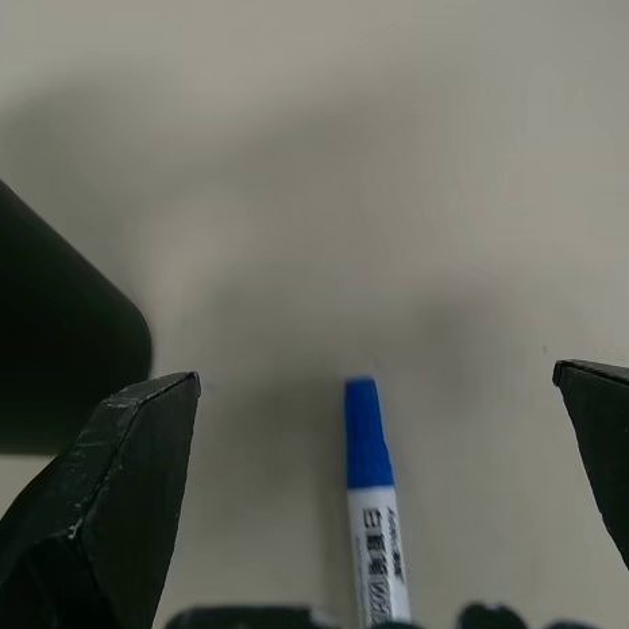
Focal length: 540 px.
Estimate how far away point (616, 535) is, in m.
0.083
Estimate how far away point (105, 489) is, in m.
0.062
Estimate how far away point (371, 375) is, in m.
0.183
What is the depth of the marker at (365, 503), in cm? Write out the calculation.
True size ≈ 1.4 cm
Edge pixels: (348, 505), (396, 500)
Size in pixels = √((396 − 348)² + (505 − 500)²) = 48 px
Depth = focal length × true size ÷ size in pixels = 540 × 1.4 ÷ 48 = 15.8 cm
